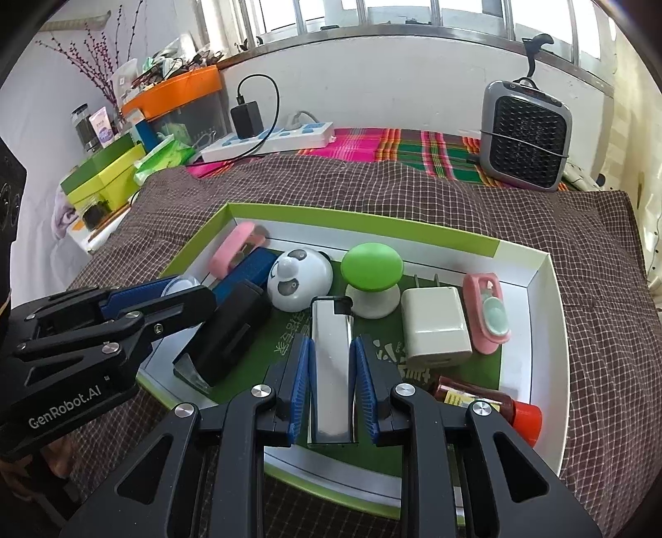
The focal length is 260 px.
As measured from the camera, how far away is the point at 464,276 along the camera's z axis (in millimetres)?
149

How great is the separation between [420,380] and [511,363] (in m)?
0.06

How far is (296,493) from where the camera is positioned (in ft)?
0.29

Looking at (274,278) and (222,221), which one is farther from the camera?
(222,221)

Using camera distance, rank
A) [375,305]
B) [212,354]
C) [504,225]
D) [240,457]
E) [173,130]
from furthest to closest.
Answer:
[173,130], [504,225], [375,305], [212,354], [240,457]

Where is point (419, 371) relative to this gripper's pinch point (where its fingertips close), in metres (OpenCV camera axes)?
(0.046, 0.012, -0.009)

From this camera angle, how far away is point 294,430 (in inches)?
2.74

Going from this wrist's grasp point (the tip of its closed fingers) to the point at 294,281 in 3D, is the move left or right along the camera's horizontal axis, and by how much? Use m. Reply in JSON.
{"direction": "left", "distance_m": 0.021}

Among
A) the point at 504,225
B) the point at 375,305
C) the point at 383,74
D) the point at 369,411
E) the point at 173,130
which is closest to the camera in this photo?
the point at 369,411

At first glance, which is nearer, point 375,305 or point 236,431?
point 236,431

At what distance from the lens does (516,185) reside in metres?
0.23

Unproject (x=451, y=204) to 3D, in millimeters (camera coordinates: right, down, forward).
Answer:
(104, -62, 192)

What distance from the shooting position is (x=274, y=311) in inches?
6.14

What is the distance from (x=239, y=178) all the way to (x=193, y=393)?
24.7 cm

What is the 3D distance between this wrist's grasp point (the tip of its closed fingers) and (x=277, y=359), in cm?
3.2

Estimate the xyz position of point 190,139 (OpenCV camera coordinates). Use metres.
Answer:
(-0.336, -0.335, 0.482)

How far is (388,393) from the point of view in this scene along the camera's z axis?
77 millimetres

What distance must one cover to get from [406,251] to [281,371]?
10.8 cm

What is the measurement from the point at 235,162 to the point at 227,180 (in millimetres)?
125

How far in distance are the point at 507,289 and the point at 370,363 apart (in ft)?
0.37

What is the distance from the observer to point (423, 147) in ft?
1.09

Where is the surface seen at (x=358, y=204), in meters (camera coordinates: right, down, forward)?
(0.026, -0.065, 0.217)

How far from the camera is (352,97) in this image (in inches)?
16.49

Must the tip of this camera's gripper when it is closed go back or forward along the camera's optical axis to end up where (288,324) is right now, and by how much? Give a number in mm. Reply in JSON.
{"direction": "forward", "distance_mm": 20}

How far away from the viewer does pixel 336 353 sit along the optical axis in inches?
4.44

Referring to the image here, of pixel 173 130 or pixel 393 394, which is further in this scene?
pixel 173 130
